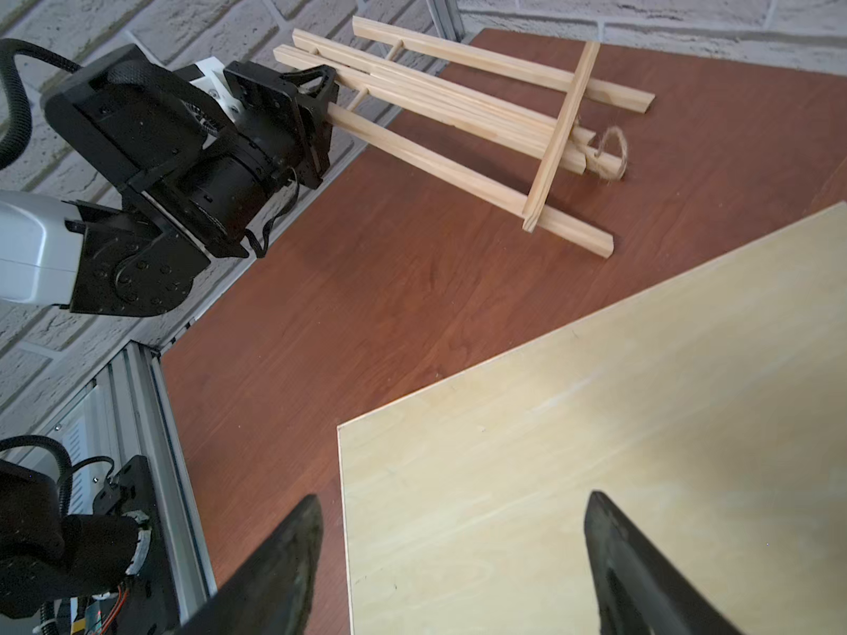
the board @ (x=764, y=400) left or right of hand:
right
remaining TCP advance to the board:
12.4 cm
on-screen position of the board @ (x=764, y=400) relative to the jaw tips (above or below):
above
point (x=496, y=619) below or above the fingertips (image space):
below
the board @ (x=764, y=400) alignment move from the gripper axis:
right 20.1 cm, down 6.5 cm
